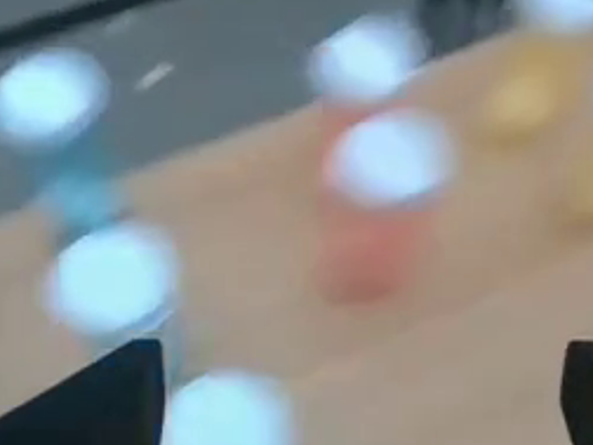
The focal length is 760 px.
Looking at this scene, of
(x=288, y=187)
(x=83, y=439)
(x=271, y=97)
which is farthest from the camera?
(x=271, y=97)

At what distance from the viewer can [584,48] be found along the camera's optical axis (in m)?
0.246

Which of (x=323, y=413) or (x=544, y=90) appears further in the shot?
(x=544, y=90)

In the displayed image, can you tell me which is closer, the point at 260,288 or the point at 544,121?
the point at 260,288

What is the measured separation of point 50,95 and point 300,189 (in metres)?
0.090

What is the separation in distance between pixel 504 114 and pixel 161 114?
53.11 inches

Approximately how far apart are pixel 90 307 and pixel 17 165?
1423 millimetres

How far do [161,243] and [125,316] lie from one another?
0.266 feet

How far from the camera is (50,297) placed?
23.4 centimetres

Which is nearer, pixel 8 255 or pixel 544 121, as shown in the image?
pixel 8 255

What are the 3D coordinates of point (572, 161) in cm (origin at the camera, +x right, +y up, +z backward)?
(9.8, 2.1, -27.1)

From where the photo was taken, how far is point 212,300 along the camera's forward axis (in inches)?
9.25

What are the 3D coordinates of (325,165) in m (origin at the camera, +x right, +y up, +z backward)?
(0.010, 0.019, -0.264)

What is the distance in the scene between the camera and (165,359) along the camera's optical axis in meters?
0.217

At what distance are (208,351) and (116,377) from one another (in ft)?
0.442

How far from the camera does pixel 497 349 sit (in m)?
0.231

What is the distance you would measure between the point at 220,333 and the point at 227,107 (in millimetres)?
1380

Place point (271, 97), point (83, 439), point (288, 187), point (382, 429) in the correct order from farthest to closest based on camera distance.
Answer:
point (271, 97) > point (288, 187) > point (382, 429) > point (83, 439)

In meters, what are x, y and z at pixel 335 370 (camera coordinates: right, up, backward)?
(0.011, -0.044, -0.225)

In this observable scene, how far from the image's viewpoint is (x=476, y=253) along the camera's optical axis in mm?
249

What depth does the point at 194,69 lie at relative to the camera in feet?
5.340

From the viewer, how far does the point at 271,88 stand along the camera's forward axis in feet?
5.271

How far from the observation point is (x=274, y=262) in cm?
24.3
